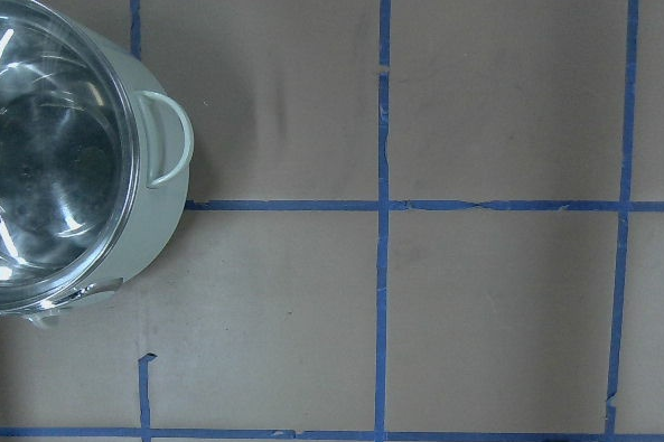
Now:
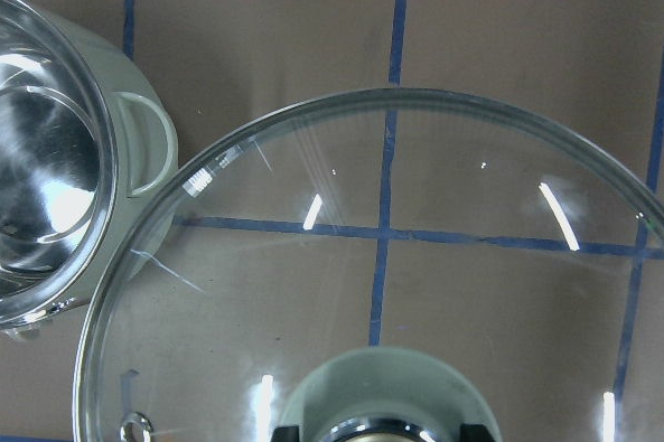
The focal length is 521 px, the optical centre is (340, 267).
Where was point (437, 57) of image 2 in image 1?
[421, 40]
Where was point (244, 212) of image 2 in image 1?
[253, 195]
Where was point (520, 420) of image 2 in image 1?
[526, 374]
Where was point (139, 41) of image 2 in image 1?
[145, 44]
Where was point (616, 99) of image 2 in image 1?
[588, 66]
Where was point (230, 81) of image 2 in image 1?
[231, 75]
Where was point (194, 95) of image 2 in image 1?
[199, 90]
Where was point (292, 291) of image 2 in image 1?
[303, 266]
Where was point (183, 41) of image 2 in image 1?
[185, 42]
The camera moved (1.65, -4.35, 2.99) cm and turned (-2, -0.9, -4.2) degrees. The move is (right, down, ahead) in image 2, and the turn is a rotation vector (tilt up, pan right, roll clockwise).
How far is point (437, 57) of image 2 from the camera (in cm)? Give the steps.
Same point in image 1: (421, 40)
Lens distortion: small
Corrected for the turn = (421, 40) rotated by (2, 0.9, 4.2) degrees = (448, 24)
Shift in y = 24 - 57 = -33 px
Pixels from centre = 24 - 267 = -243 px
Depth = (focal length * move down - pixels from centre * move ahead) / shift = (521 * (-4.35) - (-243) * 2.99) / (-33) = (-2266.35 - (-726.57)) / (-33) = -1539.78 / (-33) = 46.7 cm
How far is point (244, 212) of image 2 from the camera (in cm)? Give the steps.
Same point in image 1: (253, 195)
Lens distortion: small
Corrected for the turn = (253, 195) rotated by (2, 0.9, 4.2) degrees = (267, 171)
Shift in y = 171 - 212 = -41 px
Pixels from centre = 171 - 267 = -96 px
Depth = (focal length * move down - pixels from centre * move ahead) / shift = (521 * (-4.35) - (-96) * 2.99) / (-41) = (-2266.35 - (-287.04)) / (-41) = -1979.31 / (-41) = 48.3 cm
